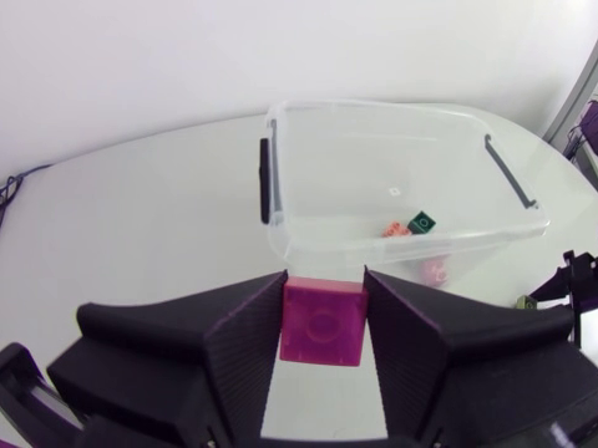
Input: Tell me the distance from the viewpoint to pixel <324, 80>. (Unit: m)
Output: 0.541 m.
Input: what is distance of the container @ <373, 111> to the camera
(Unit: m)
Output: 0.292 m.
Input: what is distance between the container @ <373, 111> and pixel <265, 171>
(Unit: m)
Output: 0.150 m.
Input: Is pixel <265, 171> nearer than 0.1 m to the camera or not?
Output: No.
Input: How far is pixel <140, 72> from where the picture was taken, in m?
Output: 0.398 m.
